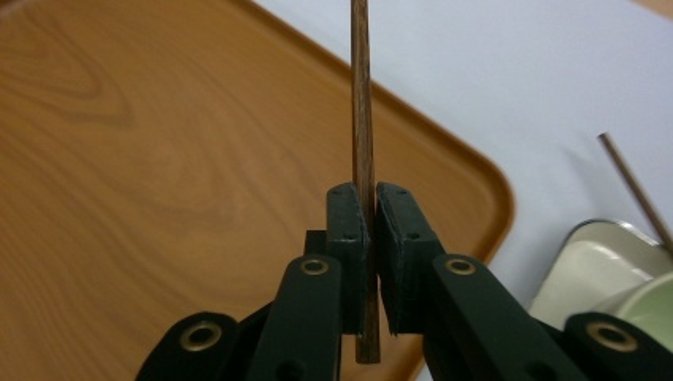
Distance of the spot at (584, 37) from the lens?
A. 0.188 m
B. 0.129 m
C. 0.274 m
C. 0.274 m
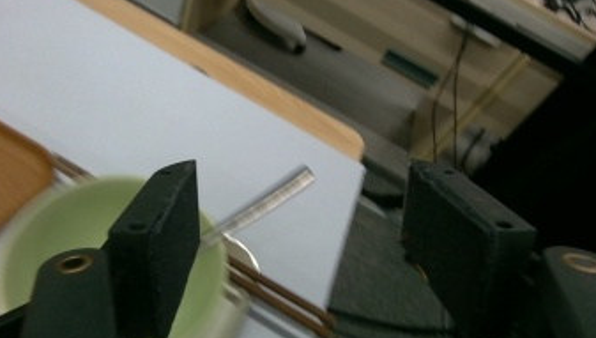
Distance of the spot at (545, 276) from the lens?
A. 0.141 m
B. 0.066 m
B. 0.066 m
